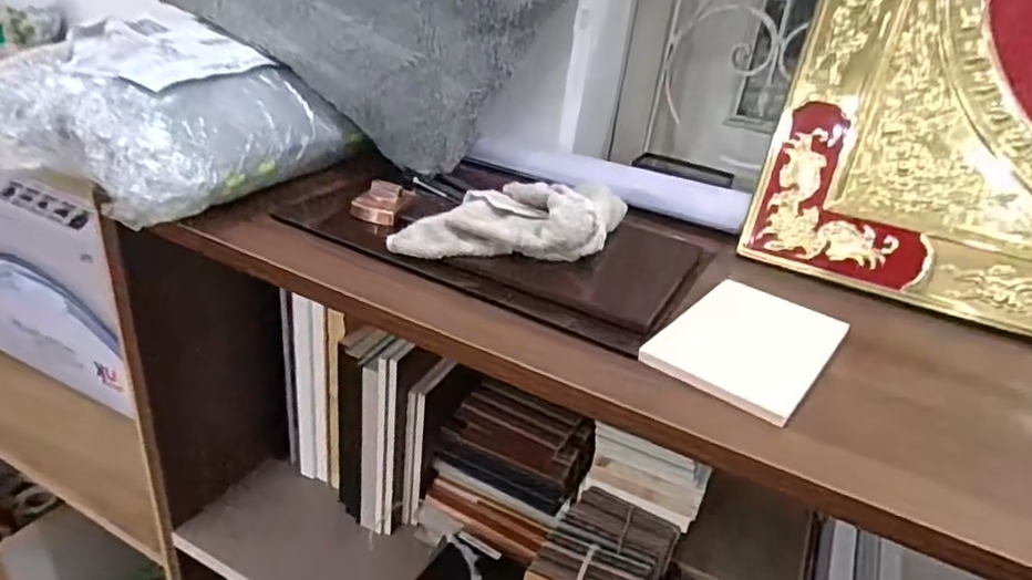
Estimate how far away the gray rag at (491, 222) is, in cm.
50.1
